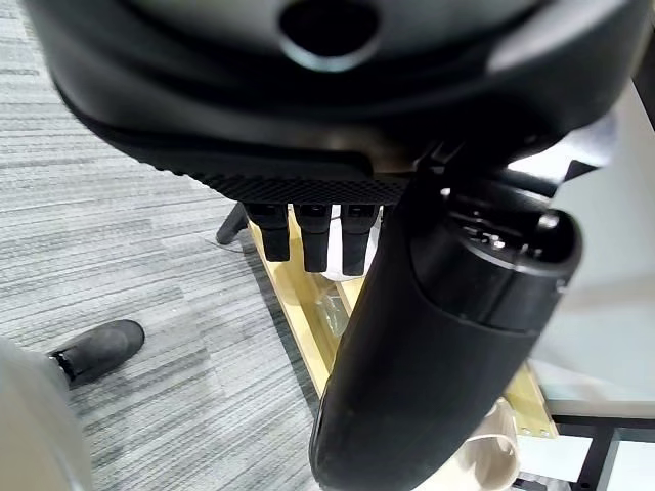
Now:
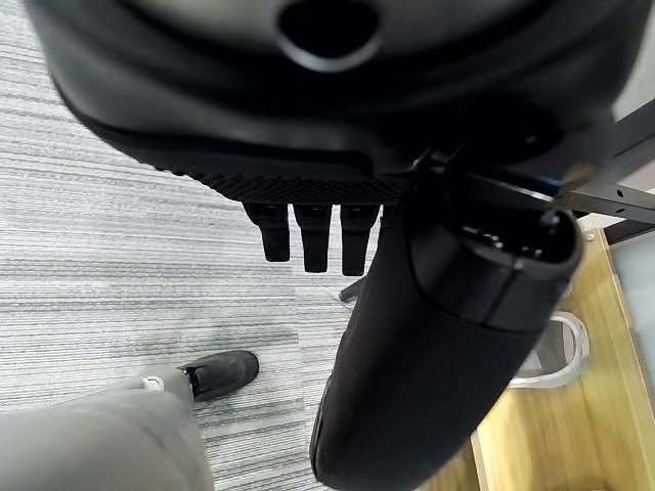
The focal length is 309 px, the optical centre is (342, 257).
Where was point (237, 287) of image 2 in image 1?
[87, 257]
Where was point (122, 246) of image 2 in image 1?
out of view
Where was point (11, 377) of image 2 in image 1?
out of view
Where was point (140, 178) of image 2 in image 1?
out of view
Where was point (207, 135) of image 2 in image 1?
on the gripper
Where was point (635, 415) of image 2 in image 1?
hidden
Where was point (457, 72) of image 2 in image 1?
on the gripper
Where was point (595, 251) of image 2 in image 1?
hidden
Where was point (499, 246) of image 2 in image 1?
on the gripper
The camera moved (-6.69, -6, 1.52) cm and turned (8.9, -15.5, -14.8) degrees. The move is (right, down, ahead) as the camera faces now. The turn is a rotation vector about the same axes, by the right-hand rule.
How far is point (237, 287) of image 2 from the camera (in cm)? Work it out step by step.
Match in image 1: (87, 257)
Lens distortion: small
Without the rotation = (87, 257) rotated by (-8.9, 15.5, 14.8) degrees = (205, 256)
Shift in x = 205 − 237 = -32 px
Pixels from centre = 205 − 342 = -137 px
Depth = (focal length × move right − pixels from centre × move ahead) / shift = (309 × (-6.69) − (-137) × 1.52) / (-32) = (-2067.21 − (-208.24)) / (-32) = -1858.97 / (-32) = 58.1 cm
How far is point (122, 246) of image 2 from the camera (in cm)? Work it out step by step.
Match in image 1: out of view, so can't triangulate
Depth ≈ 52.8 cm
